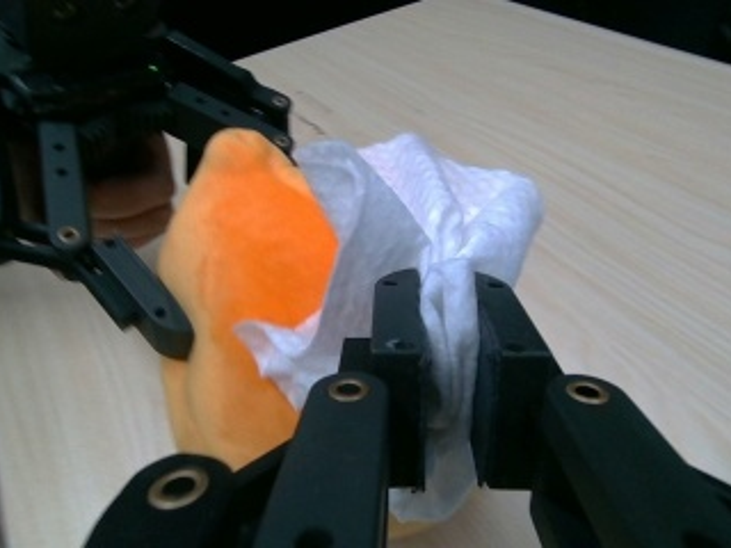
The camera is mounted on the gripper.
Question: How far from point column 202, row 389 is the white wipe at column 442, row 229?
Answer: 67 mm

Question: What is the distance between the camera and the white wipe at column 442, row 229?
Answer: 104 mm

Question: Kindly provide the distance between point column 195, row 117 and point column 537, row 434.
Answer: 168 mm

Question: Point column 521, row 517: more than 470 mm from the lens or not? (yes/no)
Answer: no

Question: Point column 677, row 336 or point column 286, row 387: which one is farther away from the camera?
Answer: point column 677, row 336

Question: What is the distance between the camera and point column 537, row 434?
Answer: 71 mm

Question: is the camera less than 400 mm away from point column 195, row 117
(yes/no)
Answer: yes

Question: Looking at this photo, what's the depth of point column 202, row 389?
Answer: 119 mm

